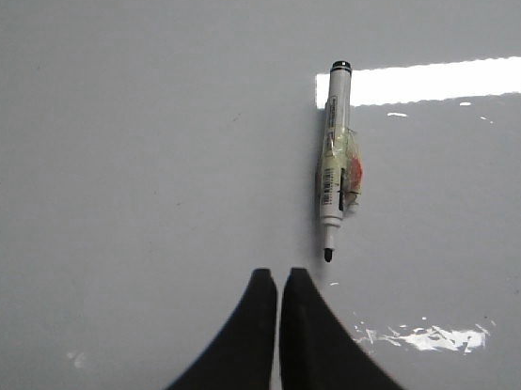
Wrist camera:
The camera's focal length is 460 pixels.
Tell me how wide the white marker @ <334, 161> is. 0.017 m
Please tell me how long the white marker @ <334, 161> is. 0.133 m
